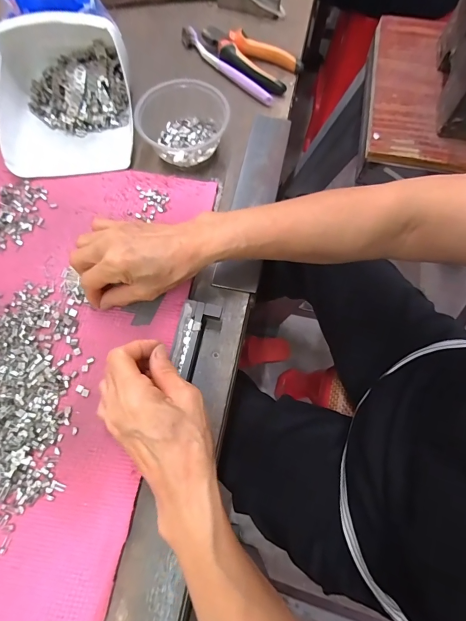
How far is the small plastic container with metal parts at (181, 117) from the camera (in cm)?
41.5
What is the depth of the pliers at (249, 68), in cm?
47.8
